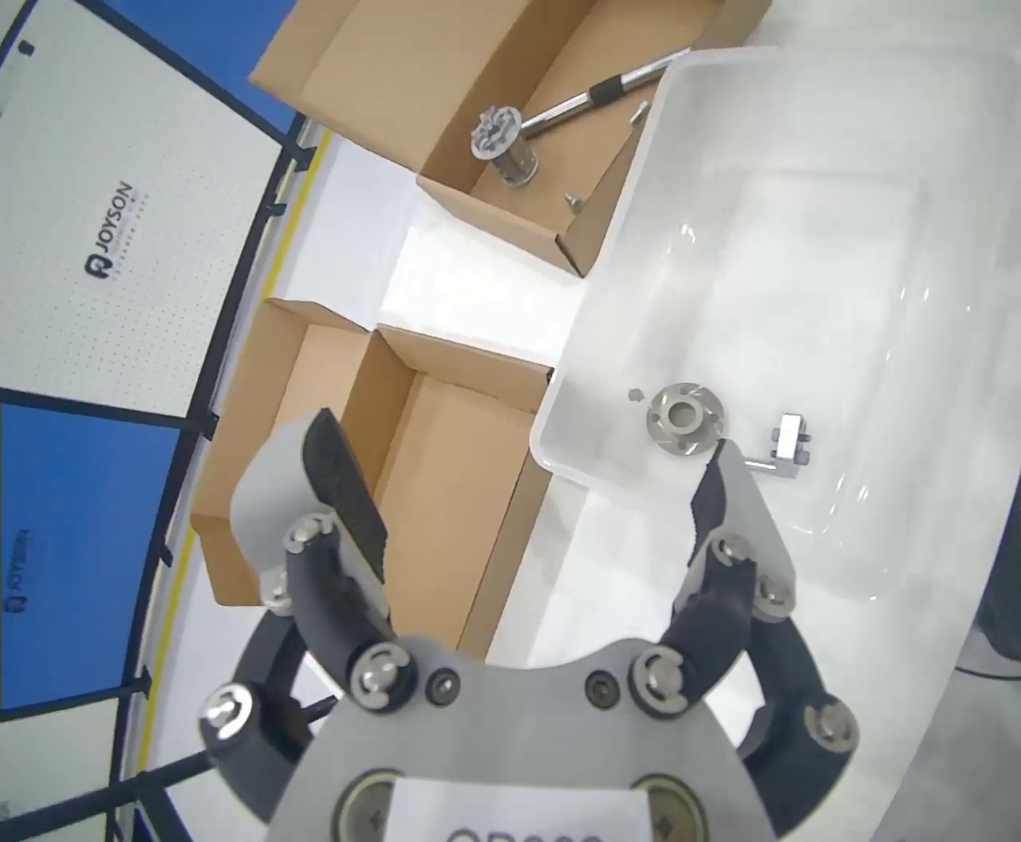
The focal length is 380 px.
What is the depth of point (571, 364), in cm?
26.7
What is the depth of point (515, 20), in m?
0.367
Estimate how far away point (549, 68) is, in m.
0.410
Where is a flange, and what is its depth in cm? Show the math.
Location: (685, 415)
Edge pixels: (685, 383), (685, 456)
Apparent span = 456 - 383 = 73 px
Real span ≈ 5.5 cm
Distance = focal length * real span / apparent span = 380 * 5.5 / 73 = 28.6 cm
